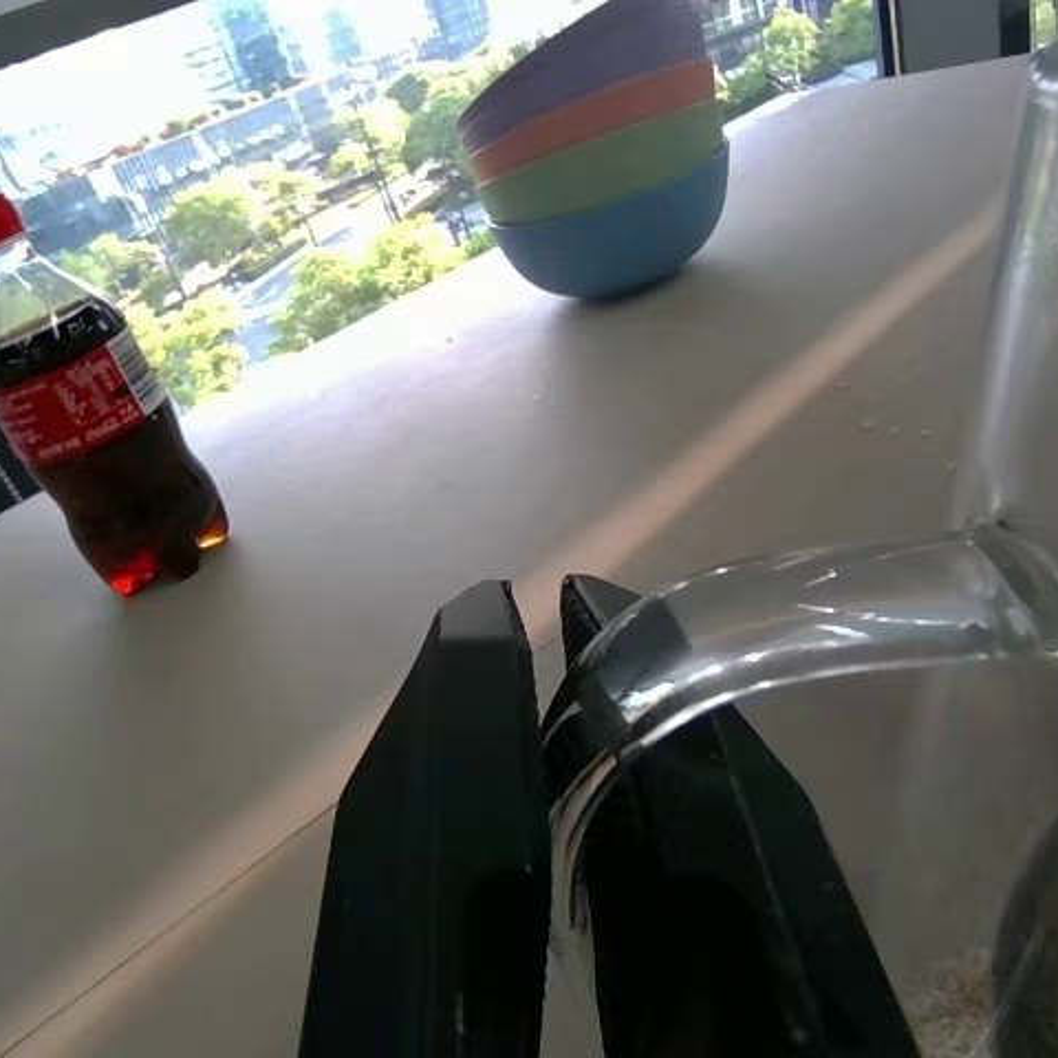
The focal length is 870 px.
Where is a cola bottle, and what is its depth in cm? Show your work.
Pixel: (65, 380)
Endpoints: (2, 431), (140, 348)
Size in the image = sqrt((140 - 2)^2 + (431 - 348)^2) = 161 px
Real size ≈ 5.7 cm
Depth = focal length * real size / size in the image = 870 * 5.7 / 161 = 30.8 cm
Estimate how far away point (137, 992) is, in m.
0.178
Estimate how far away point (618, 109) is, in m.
0.379
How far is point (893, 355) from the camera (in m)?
0.292
